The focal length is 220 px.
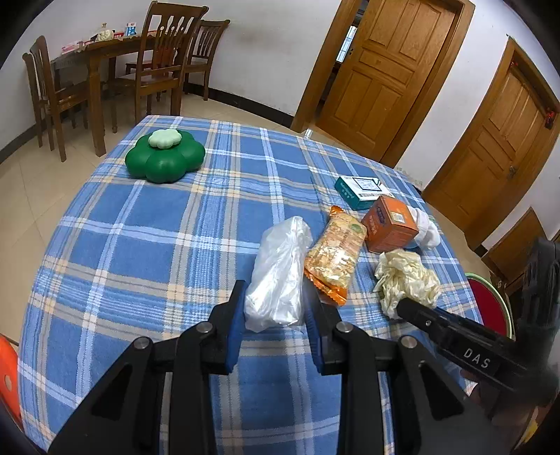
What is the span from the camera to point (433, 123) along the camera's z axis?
1211mm

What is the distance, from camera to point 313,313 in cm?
8.7

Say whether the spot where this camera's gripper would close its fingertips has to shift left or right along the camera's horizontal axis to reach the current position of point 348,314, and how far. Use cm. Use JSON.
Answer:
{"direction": "right", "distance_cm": 6.1}

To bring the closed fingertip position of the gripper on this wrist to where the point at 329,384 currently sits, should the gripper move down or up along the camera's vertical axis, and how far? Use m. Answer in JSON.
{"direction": "down", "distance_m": 0.076}

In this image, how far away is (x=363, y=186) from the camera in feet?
0.920

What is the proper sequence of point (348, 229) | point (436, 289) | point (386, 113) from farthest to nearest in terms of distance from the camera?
1. point (386, 113)
2. point (348, 229)
3. point (436, 289)

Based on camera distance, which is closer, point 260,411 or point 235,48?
point 260,411

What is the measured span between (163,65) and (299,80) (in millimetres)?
1126

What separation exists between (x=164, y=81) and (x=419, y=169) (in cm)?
202.9

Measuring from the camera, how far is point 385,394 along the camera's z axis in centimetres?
12.1

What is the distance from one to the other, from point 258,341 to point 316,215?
14.9cm

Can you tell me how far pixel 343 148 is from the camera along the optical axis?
1.894m

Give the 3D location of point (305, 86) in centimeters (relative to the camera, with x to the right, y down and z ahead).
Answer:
(23.9, -123.3, 152.3)

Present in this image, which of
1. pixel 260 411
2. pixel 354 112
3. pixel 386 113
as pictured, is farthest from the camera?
pixel 354 112

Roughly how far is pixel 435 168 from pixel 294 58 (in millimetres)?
1527

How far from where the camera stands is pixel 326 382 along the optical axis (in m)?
0.125

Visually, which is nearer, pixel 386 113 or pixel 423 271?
pixel 423 271

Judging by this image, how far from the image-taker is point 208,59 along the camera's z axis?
4.933 feet

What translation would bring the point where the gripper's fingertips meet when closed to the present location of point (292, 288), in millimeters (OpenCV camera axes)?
(8, -5, -20)

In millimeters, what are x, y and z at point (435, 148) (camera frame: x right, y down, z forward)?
(1306, -682, 1326)

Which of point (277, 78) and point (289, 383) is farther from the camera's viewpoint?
point (277, 78)

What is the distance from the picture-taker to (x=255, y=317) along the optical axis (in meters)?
0.099

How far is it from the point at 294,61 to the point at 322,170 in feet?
5.657

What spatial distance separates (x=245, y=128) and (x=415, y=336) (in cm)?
38.5

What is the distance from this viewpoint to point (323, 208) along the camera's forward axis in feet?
0.818

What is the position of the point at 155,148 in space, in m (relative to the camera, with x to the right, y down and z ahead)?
(-0.134, -0.091, 0.196)

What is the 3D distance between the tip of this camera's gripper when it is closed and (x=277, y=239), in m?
0.030
